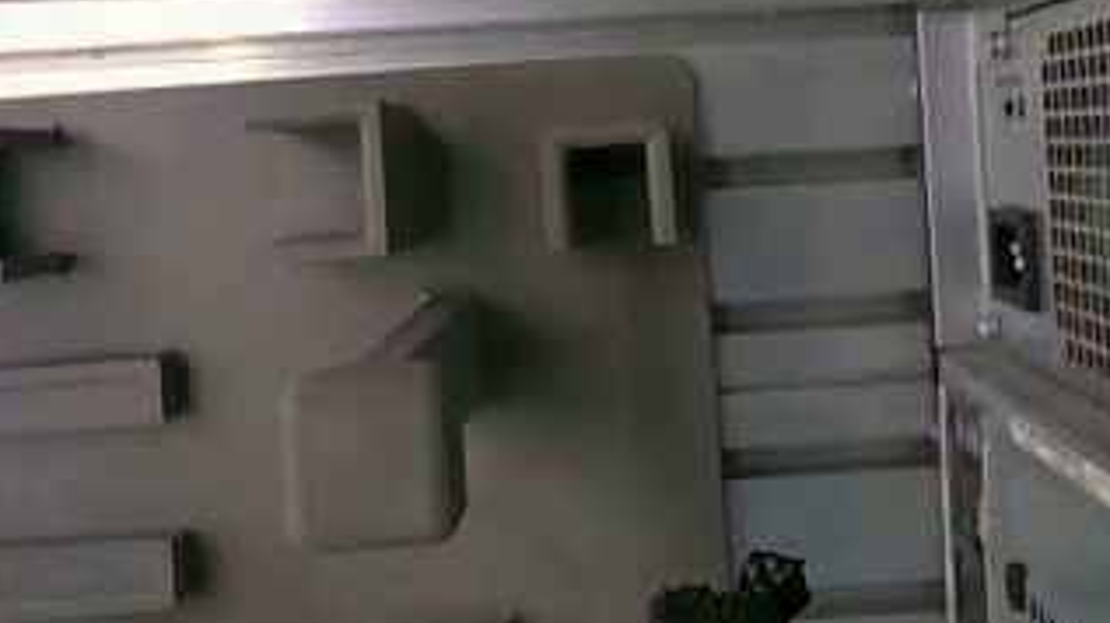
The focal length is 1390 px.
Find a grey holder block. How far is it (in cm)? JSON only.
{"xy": [376, 421], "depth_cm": 23.3}
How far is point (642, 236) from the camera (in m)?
0.367
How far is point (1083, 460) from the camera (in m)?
0.256
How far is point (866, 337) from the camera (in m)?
0.380
